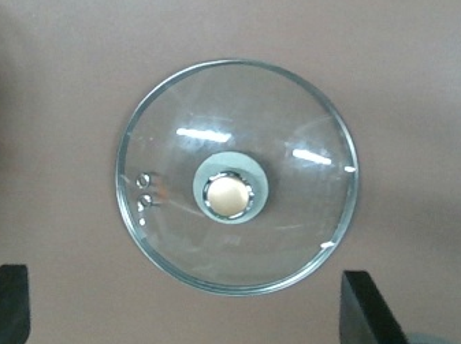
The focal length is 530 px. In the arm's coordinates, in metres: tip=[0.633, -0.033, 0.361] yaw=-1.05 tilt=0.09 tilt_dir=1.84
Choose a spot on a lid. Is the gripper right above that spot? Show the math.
Lid: at (237, 160)
Going straight down, the gripper lands at: (242, 137)
Gap right in the image ≈ -0.004 m
Gap up in the image ≈ -0.017 m
Image right, in the arm's axes = (cos(yaw), sin(yaw)) = (cos(-1.05), sin(-1.05)) = (0.498, -0.867)
Image up, in the arm's axes = (-sin(yaw), cos(yaw)) = (0.867, 0.498)
Move = gap right × image right + gap up × image up = -0.004 × (0.498, -0.867) + (-0.017) × (0.867, 0.498) = (-0.017, -0.005) m
Goal = tip + move = (0.633, -0.033) + (-0.017, -0.005) = (0.616, -0.038) m
Length of the move = √((-0.017)² + (-0.005)²) = 0.018 m
Lined up (within 0.02 m)? 0.018 < 0.02, so yes
